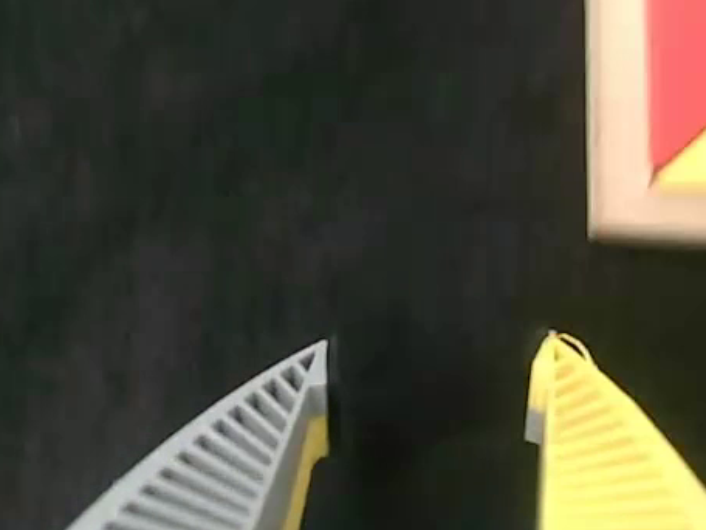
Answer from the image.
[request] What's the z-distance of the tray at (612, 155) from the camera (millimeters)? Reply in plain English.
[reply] Somewhere near 148 mm.
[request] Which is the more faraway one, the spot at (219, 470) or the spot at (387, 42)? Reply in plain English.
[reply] The spot at (387, 42).
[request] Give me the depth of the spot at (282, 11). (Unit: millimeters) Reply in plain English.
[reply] The spot at (282, 11) sits about 151 mm away.
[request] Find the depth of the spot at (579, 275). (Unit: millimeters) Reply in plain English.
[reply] About 147 mm from the camera.
